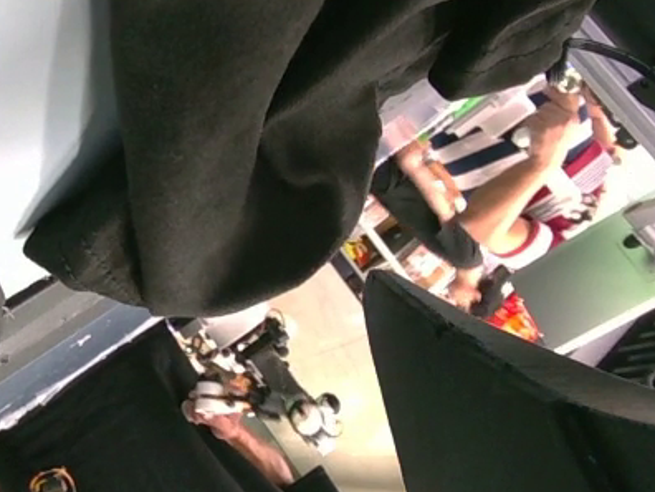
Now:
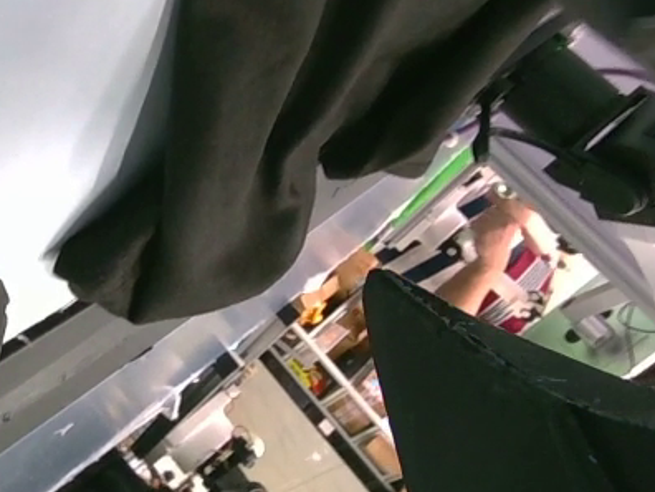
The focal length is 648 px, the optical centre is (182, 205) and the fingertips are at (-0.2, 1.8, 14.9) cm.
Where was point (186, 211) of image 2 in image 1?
[156, 225]
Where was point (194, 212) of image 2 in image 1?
[168, 228]
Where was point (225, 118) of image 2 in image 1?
[184, 129]
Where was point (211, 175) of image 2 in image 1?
[184, 188]
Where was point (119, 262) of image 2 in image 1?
[86, 253]
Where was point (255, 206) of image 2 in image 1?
[266, 192]
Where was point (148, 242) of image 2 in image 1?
[120, 234]
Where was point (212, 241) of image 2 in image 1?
[206, 245]
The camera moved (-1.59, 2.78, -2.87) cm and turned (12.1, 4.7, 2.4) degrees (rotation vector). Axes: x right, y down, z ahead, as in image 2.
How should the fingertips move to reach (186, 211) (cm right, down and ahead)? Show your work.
In image 1: (156, 225)
Lens distortion: small
Without the rotation = (156, 225) rotated by (-12.1, -4.7, -2.4) degrees = (105, 368)
Parallax in y = 368 − 211 = 157 px
Pixels from centre = 368 − 205 = 163 px
Depth = (focal length × move down − pixels from centre × move ahead) ÷ parallax = (648 × 2.78 − 163 × (-2.87)) ÷ 157 = (1801.44 − (-467.81)) ÷ 157 = 2269.25 ÷ 157 = 14.5 cm
Right of the camera = (x − centre x) × depth ÷ focal length = (186 − 182) × 14.5 ÷ 648 = 0.1 cm
Down from the camera = (y − centre y) × depth ÷ focal length = (211 − 205) × 14.5 ÷ 648 = 0.1 cm
From the fingertips = (right, down, depth) − fingertips = (0.1, 0.1, 14.5) − (-0.2, 1.8, 14.9) = (0.3, -1.7, -0.4) cm
Between the fingers? maybe
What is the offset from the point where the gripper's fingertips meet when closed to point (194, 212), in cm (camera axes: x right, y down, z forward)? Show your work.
In image 1: (168, 228)
Lens distortion: small
Without the rotation = (168, 228) rotated by (-12.1, -4.7, -2.4) degrees = (117, 370)
Parallax in y = 370 − 212 = 158 px
Pixels from centre = 370 − 205 = 165 px
Depth = (focal length × move down − pixels from centre × move ahead) ÷ parallax = (648 × 2.78 − 165 × (-2.87)) ÷ 158 = (1801.44 − (-473.55)) ÷ 158 = 2274.99 ÷ 158 = 14.4 cm
Right of the camera = (x − centre x) × depth ÷ focal length = (194 − 182) × 14.4 ÷ 648 = 0.3 cm
Down from the camera = (y − centre y) × depth ÷ focal length = (212 − 205) × 14.4 ÷ 648 = 0.2 cm
From the fingertips = (right, down, depth) − fingertips = (0.3, 0.2, 14.4) − (-0.2, 1.8, 14.9) = (0.5, -1.6, -0.5) cm
Between the fingers? maybe
